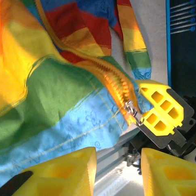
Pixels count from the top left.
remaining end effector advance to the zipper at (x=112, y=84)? 6.1 centimeters or so.
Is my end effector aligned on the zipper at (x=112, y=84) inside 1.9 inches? Yes.
